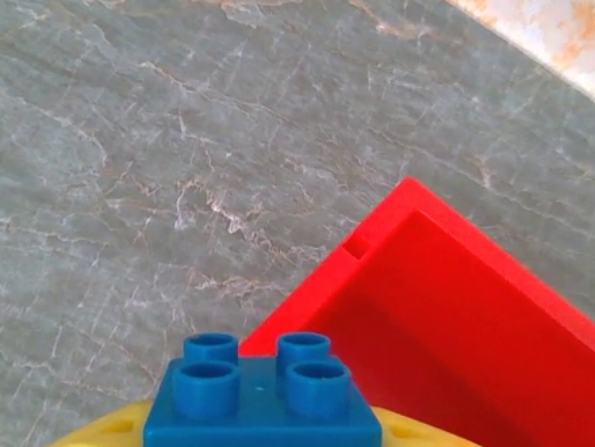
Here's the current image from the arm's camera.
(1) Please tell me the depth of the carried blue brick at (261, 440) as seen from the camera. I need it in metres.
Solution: 0.067 m.
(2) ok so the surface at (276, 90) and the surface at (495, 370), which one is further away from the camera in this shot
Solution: The surface at (276, 90).
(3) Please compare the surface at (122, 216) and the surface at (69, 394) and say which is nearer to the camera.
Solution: The surface at (69, 394).
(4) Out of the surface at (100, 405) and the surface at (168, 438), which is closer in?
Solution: The surface at (168, 438).
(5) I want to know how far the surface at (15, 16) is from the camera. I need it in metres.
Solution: 0.292 m.
